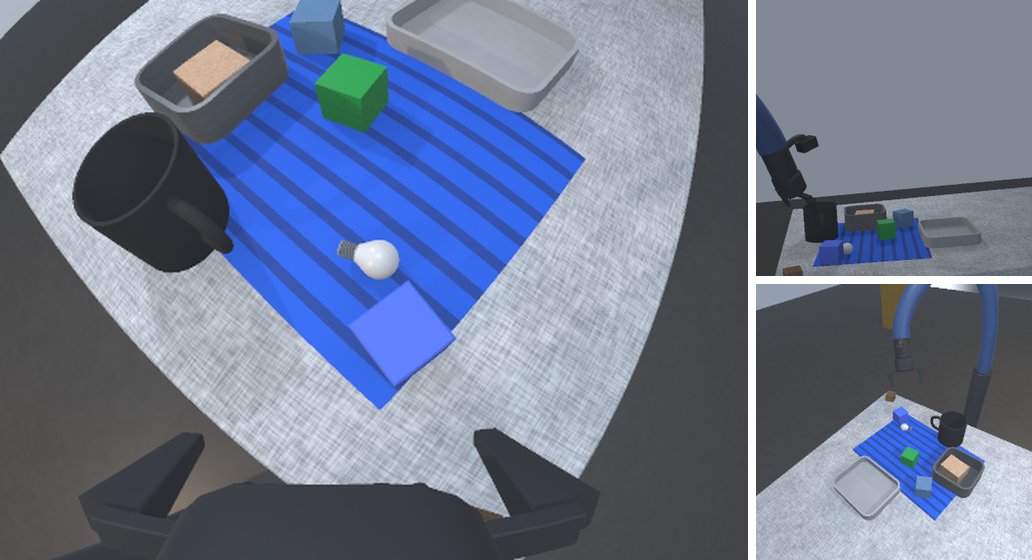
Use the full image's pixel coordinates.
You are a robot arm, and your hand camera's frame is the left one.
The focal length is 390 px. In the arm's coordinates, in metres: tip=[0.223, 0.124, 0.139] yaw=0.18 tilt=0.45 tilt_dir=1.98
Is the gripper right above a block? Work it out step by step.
Block: pixel (402, 334)
Spot straight below the gripper: (364, 424)
Error right in the picture ≈ 0.024 m
Error up in the picture ≈ 0.050 m
Picture right, in the arm's axes = (cos(yaw), sin(yaw)) = (cos(0.18), sin(0.18)) = (0.984, 0.179)
Picture up, in the arm's axes = (-sin(yaw), cos(yaw)) = (-0.179, 0.984)
Move = error right × picture right + error up × picture up = 0.024 × (0.984, 0.179) + 0.050 × (-0.179, 0.984) = (0.015, 0.053) m
Target = tip + move = (0.223, 0.124) + (0.015, 0.053) = (0.238, 0.177) m
Length of the move = √(0.015² + 0.053²) = 0.055 m
Lined up (within 0.02 m)? 0.055 ≥ 0.02, so no
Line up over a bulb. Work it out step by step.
Bulb: pixel (371, 257)
Spot straight below the gripper: (364, 424)
Error right in the picture ≈ 0.008 m
Error up in the picture ≈ 0.102 m
Picture right, in the arm's axes = (cos(yaw), sin(yaw)) = (cos(0.18), sin(0.18)) = (0.984, 0.179)
Picture up, in the arm's axes = (-sin(yaw), cos(yaw)) = (-0.179, 0.984)
Move = error right × picture right + error up × picture up = 0.008 × (0.984, 0.179) + 0.102 × (-0.179, 0.984) = (-0.010, 0.102) m
Target = tip + move = (0.223, 0.124) + (-0.010, 0.102) = (0.213, 0.226) m
Length of the move = √((-0.010)² + 0.102²) = 0.102 m
Already lined up (within 0.02 m)? 0.102 ≥ 0.02, so no
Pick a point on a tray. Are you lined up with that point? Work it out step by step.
Tray: pixel (232, 94)
Spot straight below the gripper: (364, 424)
Error right in the picture ≈ -0.100 m
Error up in the picture ≈ 0.252 m
Picture right, in the arm's axes = (cos(yaw), sin(yaw)) = (cos(0.18), sin(0.18)) = (0.984, 0.179)
Picture up, in the arm's axes = (-sin(yaw), cos(yaw)) = (-0.179, 0.984)
Move = error right × picture right + error up × picture up = -0.100 × (0.984, 0.179) + 0.252 × (-0.179, 0.984) = (-0.144, 0.230) m
Target = tip + move = (0.223, 0.124) + (-0.144, 0.230) = (0.079, 0.354) m
Length of the move = √((-0.144)² + 0.230²) = 0.271 m
Lined up (within 0.02 m)? 0.271 ≥ 0.02, so no
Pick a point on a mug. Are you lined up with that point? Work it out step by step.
Mug: pixel (132, 175)
Spot straight below the gripper: (364, 424)
Error right in the picture ≈ -0.175 m
Error up in the picture ≈ 0.178 m
Picture right, in the arm's axes = (cos(yaw), sin(yaw)) = (cos(0.18), sin(0.18)) = (0.984, 0.179)
Picture up, in the arm's axes = (-sin(yaw), cos(yaw)) = (-0.179, 0.984)
Move = error right × picture right + error up × picture up = -0.175 × (0.984, 0.179) + 0.178 × (-0.179, 0.984) = (-0.204, 0.144) m
Target = tip + move = (0.223, 0.124) + (-0.204, 0.144) = (0.019, 0.268) m
Length of the move = √((-0.204)² + 0.144²) = 0.250 m
Lined up (within 0.02 m)? 0.250 ≥ 0.02, so no
